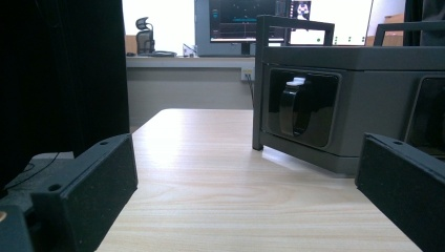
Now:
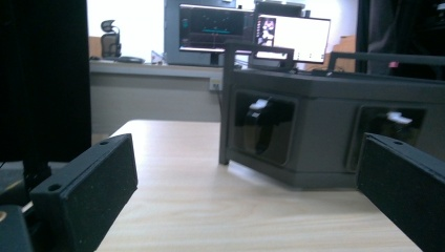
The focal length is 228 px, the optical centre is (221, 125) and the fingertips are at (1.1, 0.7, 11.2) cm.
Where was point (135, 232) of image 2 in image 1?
[166, 214]
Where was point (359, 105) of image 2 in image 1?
[419, 77]
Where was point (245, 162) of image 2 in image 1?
[280, 146]
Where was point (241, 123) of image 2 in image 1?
[276, 104]
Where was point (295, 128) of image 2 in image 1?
[338, 106]
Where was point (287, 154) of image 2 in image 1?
[328, 136]
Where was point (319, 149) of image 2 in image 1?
[365, 130]
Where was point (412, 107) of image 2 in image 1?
out of view
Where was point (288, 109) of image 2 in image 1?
[329, 86]
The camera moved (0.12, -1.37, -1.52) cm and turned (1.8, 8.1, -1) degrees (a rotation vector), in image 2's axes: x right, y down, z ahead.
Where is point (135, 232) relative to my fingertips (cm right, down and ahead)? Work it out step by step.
Match in image 1: (166, 214)
Lens distortion: small
With the camera's turn undone = (166, 214) rotated by (-1.8, -8.1, 1) degrees = (128, 225)
Disparity in x = 128 - 135 = -7 px, too small to triangulate
Depth by eye ~ 20.5 cm
Right of the camera = (x - centre x) * depth / focal length = (135 - 221) * 20.5 / 228 = -7.7 cm
Down from the camera = (y - centre y) * depth / focal length = (232 - 125) * 20.5 / 228 = 9.6 cm
Offset = (right, down, depth) - fingertips = (-7.7, 9.6, 20.5) - (1.1, 0.7, 11.2) = (-8.8, 8.9, 9.3) cm
If I closed now, would that point be between the fingertips? no
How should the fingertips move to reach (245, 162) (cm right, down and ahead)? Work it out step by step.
Match in image 1: (280, 146)
Lens distortion: small
With the camera's turn undone = (280, 146) rotated by (-1.8, -8.1, 1) degrees = (246, 153)
Disparity in y = 153 - 162 = -9 px, too small to triangulate
Depth by eye ~ 32.5 cm
Right of the camera = (x - centre x) * depth / focal length = (245 - 221) * 32.5 / 228 = 3.4 cm
Down from the camera = (y - centre y) * depth / focal length = (162 - 125) * 32.5 / 228 = 5.3 cm
Offset = (right, down, depth) - fingertips = (3.4, 5.3, 32.5) - (1.1, 0.7, 11.2) = (2.3, 4.6, 21.3) cm
If I closed now, would that point be between the fingertips? no
